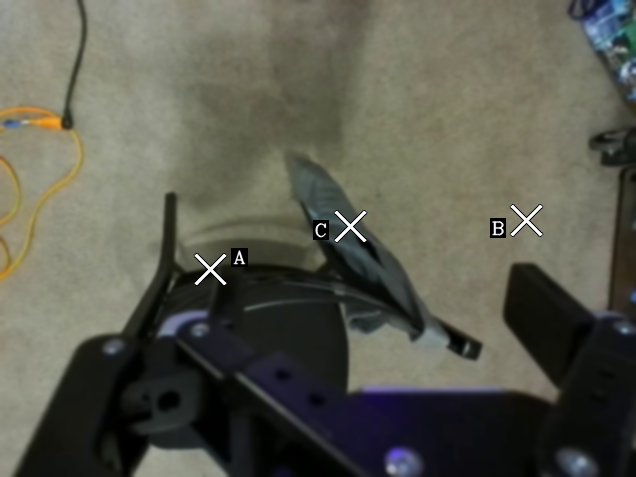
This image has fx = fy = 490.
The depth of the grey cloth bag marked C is 3 feet.
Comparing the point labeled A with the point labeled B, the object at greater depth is the point labeled B.
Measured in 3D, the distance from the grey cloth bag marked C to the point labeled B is 4 feet.
